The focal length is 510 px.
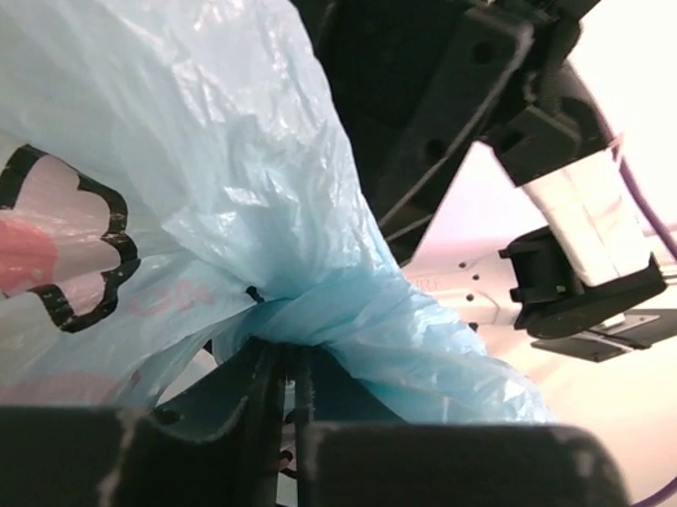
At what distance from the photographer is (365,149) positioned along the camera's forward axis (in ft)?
0.584

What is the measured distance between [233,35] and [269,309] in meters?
0.068

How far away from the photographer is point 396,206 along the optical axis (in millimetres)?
177

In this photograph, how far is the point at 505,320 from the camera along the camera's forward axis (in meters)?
0.489

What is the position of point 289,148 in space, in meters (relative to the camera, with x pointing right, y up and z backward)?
(-0.012, 0.025, -0.119)

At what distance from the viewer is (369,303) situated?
12.1cm

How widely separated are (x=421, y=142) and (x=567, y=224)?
25.2cm

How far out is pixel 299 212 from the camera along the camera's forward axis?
0.408ft

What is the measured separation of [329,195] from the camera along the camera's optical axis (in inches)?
4.84

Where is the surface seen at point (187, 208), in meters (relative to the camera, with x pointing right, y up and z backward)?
(-0.037, 0.011, -0.121)

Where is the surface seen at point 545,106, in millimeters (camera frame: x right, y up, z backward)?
(108, 76, -270)

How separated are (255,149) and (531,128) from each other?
7.89 inches

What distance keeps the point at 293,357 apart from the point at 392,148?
0.281 feet

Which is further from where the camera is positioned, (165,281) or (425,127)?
(425,127)

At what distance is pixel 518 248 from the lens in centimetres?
49.7

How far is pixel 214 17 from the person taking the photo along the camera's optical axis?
0.112 m

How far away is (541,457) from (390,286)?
3.52 inches

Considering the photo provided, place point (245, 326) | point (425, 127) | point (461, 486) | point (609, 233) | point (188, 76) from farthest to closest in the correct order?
point (609, 233)
point (425, 127)
point (245, 326)
point (188, 76)
point (461, 486)

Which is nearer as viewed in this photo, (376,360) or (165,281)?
(376,360)

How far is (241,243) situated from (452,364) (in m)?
0.058

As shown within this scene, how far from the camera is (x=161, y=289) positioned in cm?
13.9

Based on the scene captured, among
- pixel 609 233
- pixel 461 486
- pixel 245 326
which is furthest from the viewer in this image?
pixel 609 233

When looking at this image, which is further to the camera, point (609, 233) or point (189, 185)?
point (609, 233)
